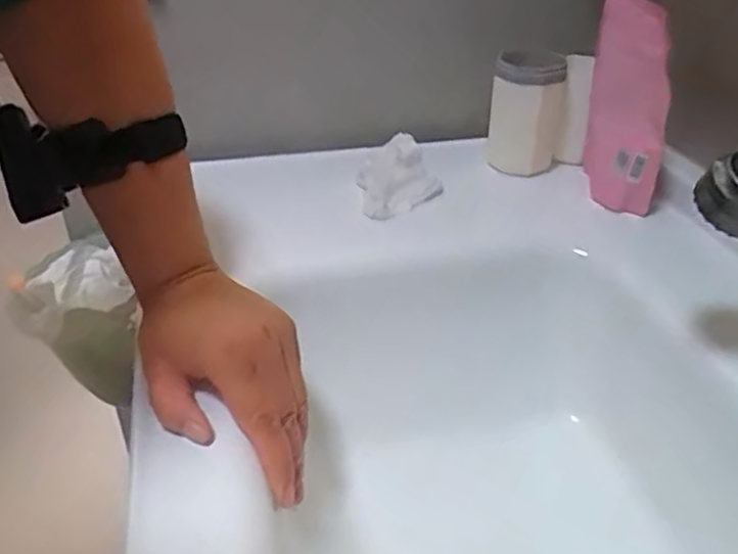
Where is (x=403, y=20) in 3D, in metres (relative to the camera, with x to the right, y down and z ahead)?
(0.036, -0.268, 0.701)

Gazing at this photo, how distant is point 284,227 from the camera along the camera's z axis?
613 millimetres

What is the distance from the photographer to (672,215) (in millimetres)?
597

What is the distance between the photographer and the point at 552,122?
2.154 feet

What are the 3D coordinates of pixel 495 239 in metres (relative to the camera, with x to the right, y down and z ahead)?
(0.111, -0.033, 0.588)

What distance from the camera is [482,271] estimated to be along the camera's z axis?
1.896ft

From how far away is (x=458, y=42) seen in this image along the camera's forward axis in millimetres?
656

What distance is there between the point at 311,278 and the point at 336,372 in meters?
0.086

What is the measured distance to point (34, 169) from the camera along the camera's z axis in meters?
0.422

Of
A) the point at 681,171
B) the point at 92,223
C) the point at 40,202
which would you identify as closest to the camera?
the point at 40,202

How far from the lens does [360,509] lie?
51.1 cm

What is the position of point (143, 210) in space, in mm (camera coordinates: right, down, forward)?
(-141, -42, 420)

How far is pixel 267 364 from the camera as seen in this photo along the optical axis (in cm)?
39.6

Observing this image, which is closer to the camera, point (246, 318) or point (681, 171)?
point (246, 318)

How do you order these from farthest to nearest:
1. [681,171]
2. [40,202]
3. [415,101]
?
1. [415,101]
2. [681,171]
3. [40,202]

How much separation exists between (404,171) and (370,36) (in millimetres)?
211

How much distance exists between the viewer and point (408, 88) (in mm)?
754

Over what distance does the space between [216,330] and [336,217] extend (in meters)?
0.237

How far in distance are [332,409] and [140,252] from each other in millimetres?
208

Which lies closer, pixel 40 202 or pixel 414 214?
pixel 40 202

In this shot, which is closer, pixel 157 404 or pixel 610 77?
pixel 157 404

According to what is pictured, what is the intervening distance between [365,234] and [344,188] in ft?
0.219

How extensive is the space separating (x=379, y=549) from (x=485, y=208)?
0.316 metres
